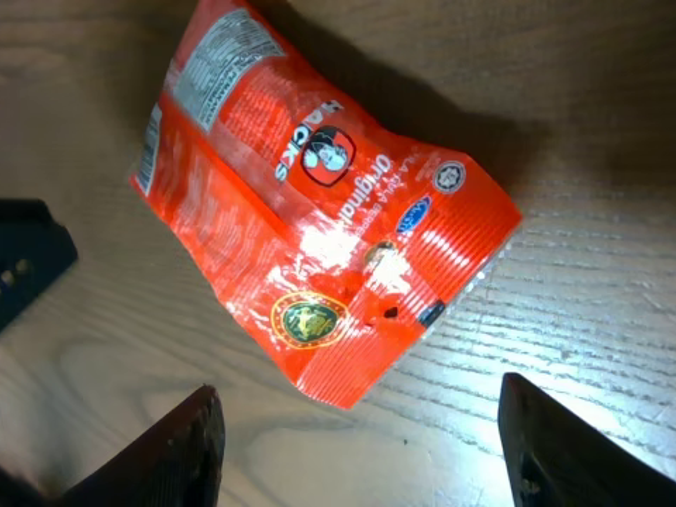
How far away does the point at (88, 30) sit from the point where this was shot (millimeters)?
260 millimeters
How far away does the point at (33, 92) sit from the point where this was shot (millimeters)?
309 millimeters
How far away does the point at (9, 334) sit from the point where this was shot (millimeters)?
415 millimeters
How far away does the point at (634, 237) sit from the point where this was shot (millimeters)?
129 millimeters
